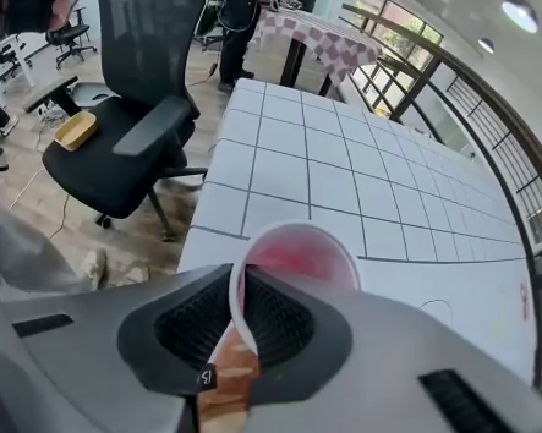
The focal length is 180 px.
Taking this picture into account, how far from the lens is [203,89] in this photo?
1.408 m

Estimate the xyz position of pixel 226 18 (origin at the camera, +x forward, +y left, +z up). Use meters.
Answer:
(0.860, 0.269, 1.436)

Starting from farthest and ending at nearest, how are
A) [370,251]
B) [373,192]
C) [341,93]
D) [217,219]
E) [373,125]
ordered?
[341,93] → [373,125] → [373,192] → [370,251] → [217,219]

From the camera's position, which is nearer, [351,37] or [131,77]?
[131,77]

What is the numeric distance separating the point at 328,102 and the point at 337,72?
3.415 feet

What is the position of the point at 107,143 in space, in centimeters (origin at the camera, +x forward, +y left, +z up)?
(44.6, 55.2, 22.6)

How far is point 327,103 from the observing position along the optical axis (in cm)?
32.1

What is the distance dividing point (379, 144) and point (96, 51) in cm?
376.7

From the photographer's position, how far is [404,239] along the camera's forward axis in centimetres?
23.6

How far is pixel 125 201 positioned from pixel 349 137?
1.802 feet

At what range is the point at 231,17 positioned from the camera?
0.850 m

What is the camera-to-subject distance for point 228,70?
1.275 metres

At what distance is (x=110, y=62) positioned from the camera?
39.9 cm

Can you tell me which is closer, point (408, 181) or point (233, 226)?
point (233, 226)

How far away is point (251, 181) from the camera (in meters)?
0.208

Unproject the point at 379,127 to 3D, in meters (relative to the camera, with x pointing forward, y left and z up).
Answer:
(0.333, -0.230, 0.170)

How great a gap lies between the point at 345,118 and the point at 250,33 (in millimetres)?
1423

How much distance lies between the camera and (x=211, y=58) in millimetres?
1715

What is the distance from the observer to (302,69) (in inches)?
82.61

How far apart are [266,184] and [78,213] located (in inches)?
46.22

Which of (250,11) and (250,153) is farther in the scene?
(250,11)

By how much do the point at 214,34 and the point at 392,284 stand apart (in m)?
3.386

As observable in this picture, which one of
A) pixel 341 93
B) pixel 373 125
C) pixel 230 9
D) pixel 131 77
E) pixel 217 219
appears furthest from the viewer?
pixel 341 93
